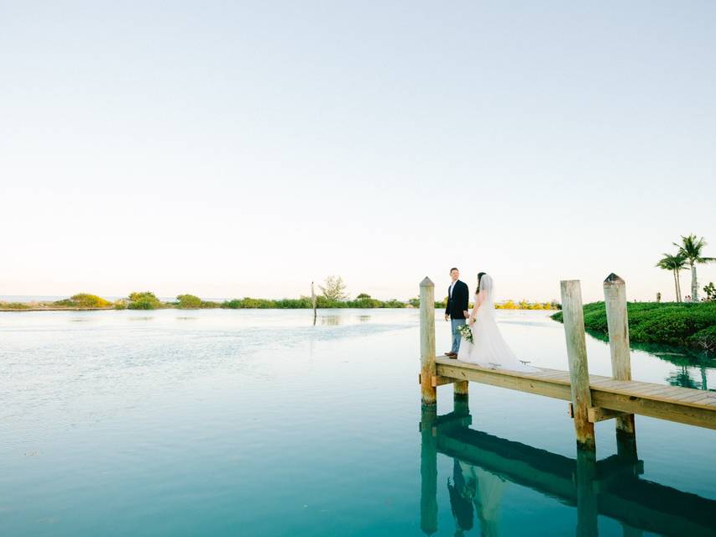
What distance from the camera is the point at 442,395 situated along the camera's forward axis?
13.1 meters

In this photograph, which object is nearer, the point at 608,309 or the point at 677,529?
the point at 677,529

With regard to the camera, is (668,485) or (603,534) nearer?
(603,534)

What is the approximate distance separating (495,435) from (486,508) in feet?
11.3

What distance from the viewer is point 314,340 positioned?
26.5 meters

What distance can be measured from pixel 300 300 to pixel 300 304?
2.01 ft

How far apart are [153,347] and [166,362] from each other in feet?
15.8

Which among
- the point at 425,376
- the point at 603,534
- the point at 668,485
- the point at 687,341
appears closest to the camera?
the point at 603,534

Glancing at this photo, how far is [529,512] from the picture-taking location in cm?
597

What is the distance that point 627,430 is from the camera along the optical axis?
27.9 feet

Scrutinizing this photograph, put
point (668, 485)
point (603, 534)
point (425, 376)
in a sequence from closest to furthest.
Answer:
point (603, 534) < point (668, 485) < point (425, 376)

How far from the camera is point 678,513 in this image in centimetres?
596

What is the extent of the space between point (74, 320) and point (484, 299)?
44446 millimetres

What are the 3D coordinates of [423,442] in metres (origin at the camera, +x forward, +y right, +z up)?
(8.81, 1.33, -3.56)

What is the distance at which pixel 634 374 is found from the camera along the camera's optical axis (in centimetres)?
1557

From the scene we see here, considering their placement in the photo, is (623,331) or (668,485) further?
(623,331)

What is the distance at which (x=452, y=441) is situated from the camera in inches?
354

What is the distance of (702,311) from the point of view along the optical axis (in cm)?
2722

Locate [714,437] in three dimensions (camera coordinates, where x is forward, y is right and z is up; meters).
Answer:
(9.22, 7.48, -3.56)

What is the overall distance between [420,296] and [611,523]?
6.07 meters

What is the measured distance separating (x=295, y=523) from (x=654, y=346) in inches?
1034

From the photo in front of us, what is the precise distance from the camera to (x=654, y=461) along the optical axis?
788cm

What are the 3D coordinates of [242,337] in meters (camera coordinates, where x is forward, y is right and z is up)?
(27.42, -7.44, -4.46)
